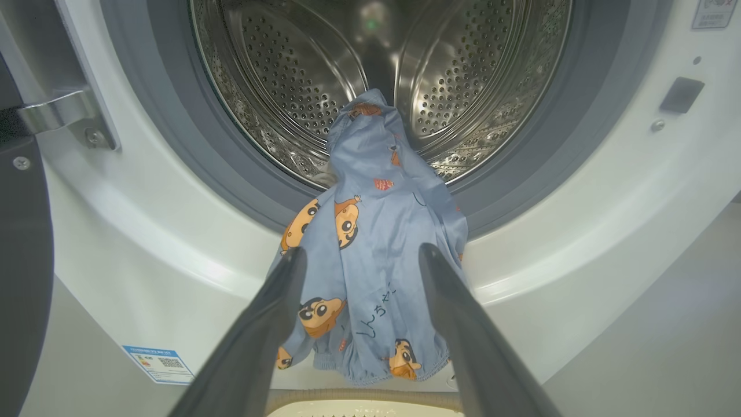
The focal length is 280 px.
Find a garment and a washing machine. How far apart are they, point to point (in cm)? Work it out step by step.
Garment: at (361, 227), depth: about 21.6 cm
Washing machine: at (564, 97), depth: about 20.2 cm
Difference in the image plane: about 17.8 cm
Depth difference = 21.6 - 20.2 = 1.4 cm
Straight-line distance = sqrt(difference in the image plane^2 + depth difference^2) = sqrt(17.8^2 + 1.4^2) = 17.9 cm
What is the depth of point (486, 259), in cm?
26.1
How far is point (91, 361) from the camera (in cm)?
39.8
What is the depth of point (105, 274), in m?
0.237
